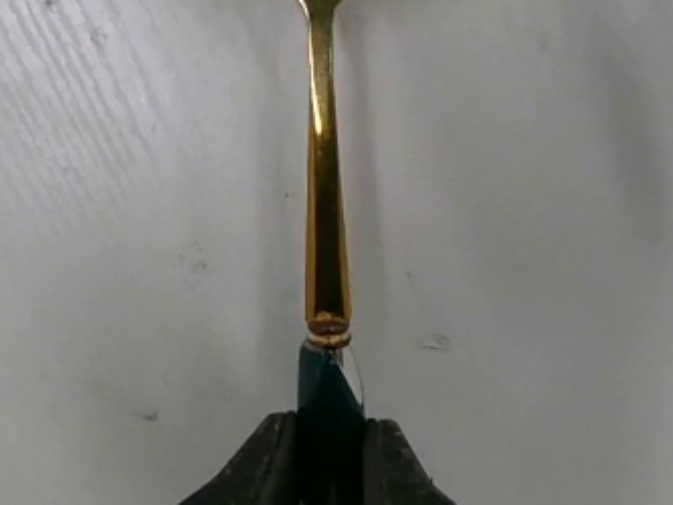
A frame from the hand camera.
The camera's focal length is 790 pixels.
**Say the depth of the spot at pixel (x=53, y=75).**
I'd say 14.0 centimeters.

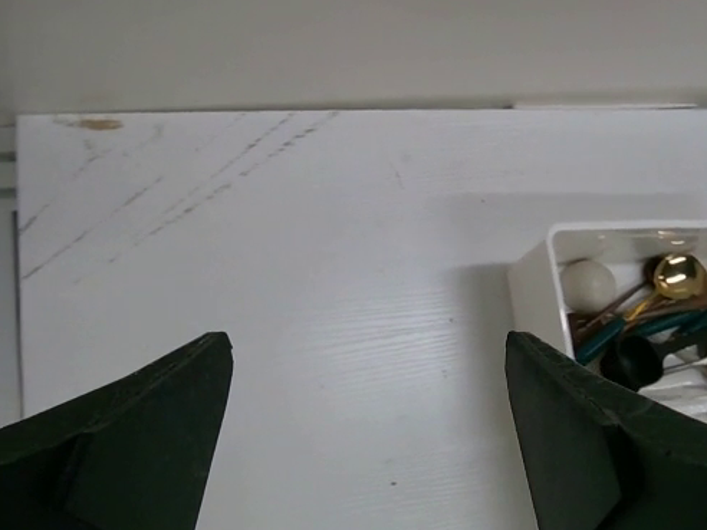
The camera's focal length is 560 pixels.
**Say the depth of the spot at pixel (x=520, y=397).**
I'd say 12.9 centimeters.

